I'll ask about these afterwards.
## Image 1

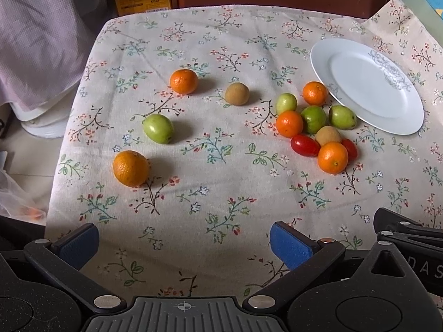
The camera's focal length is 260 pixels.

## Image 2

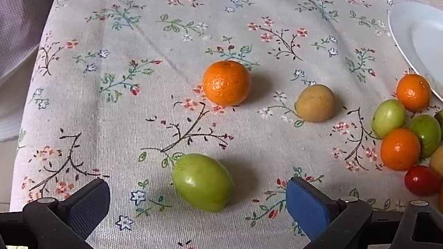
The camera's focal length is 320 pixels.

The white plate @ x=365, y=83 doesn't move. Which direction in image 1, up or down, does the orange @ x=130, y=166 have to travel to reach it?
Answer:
Up.
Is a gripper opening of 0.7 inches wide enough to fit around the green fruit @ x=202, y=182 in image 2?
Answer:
No.
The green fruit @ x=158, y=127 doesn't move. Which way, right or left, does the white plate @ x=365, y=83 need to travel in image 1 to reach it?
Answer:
Left.
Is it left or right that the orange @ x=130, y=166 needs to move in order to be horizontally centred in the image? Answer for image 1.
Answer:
Right.
